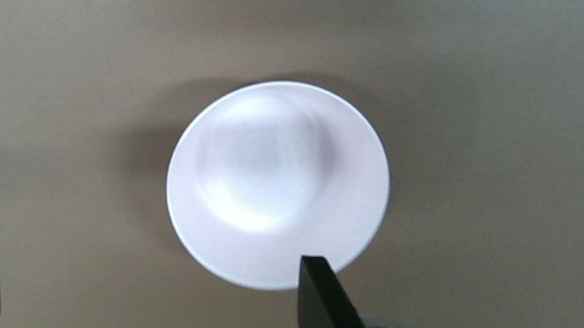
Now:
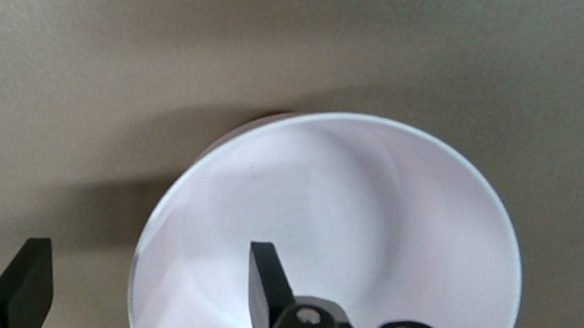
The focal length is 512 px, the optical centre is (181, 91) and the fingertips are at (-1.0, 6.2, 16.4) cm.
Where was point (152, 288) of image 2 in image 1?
[178, 188]
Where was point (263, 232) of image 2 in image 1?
[247, 160]
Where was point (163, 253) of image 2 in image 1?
[184, 165]
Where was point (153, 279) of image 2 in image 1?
[178, 183]
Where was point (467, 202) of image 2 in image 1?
[367, 150]
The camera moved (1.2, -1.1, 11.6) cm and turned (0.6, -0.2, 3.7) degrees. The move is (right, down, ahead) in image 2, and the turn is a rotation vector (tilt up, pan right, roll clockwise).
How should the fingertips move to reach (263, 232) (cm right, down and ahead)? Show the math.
Match in image 1: (247, 160)
Lens distortion: small
With the camera's turn undone = (247, 160) rotated by (-0.6, 0.2, -3.7) degrees = (253, 161)
Disparity in y = 161 - 232 = -71 px
Pixels from centre = 161 - 91 = 70 px
Depth = (focal length * move down - pixels from centre * move ahead) / disparity = (512 * (-1.1) - 70 * 11.6) / (-71) = (-563.2 - 812) / (-71) = -1375.2 / (-71) = 19.4 cm
Right of the camera = (x - centre x) * depth / focal length = (263 - 181) * 19.4 / 512 = 3.1 cm
Down from the camera = (y - centre y) * depth / focal length = (232 - 91) * 19.4 / 512 = 5.3 cm
Offset = (right, down, depth) - fingertips = (3.1, 5.3, 19.4) - (-1.0, 6.2, 16.4) = (4.1, -0.9, 3.0) cm
Between the fingers? no
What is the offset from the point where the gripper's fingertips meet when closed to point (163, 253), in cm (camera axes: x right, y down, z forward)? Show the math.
Match in image 1: (184, 165)
Lens distortion: small
With the camera's turn undone = (184, 165) rotated by (-0.6, 0.2, -3.7) degrees = (191, 170)
Disparity in y = 170 - 253 = -83 px
Pixels from centre = 170 - 91 = 79 px
Depth = (focal length * move down - pixels from centre * move ahead) / disparity = (512 * (-1.1) - 79 * 11.6) / (-83) = (-563.2 - 916.4) / (-83) = -1479.6 / (-83) = 17.8 cm
Right of the camera = (x - centre x) * depth / focal length = (163 - 181) * 17.8 / 512 = -0.6 cm
Down from the camera = (y - centre y) * depth / focal length = (253 - 91) * 17.8 / 512 = 5.6 cm
Offset = (right, down, depth) - fingertips = (-0.6, 5.6, 17.8) - (-1.0, 6.2, 16.4) = (0.4, -0.6, 1.4) cm
Between the fingers? maybe
